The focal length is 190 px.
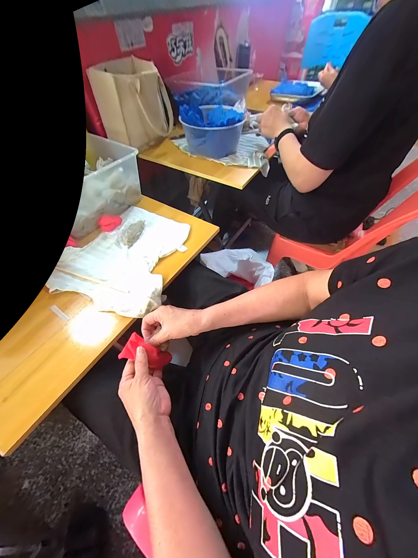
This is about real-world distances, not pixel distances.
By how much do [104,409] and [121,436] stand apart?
0.195 feet

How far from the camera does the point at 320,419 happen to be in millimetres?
164

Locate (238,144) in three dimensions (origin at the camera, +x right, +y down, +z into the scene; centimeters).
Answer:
(11.1, -51.1, 73.2)

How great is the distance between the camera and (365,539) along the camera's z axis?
0.109 meters

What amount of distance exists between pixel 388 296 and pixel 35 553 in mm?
1014

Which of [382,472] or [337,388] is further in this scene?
[337,388]

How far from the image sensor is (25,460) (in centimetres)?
67.2

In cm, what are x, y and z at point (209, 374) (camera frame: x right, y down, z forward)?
(0.0, 16.5, 33.4)

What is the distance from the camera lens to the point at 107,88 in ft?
1.950

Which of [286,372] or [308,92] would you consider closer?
[286,372]

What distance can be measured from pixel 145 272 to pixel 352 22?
85.39 inches

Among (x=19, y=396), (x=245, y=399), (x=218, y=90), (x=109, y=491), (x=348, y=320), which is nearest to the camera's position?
(x=348, y=320)

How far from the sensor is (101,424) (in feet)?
1.129

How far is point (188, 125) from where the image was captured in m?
0.622

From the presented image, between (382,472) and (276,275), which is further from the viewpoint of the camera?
(276,275)

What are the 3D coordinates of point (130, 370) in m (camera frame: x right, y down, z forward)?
(-0.137, 0.159, 0.338)

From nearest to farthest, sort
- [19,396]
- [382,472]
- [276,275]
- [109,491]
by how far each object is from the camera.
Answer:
[382,472] → [19,396] → [109,491] → [276,275]

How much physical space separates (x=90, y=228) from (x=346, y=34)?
81.52 inches

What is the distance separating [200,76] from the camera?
0.988 metres

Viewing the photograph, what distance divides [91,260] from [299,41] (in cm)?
226.8

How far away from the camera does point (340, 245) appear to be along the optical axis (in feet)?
2.319

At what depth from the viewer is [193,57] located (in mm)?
903

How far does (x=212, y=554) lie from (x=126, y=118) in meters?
1.000
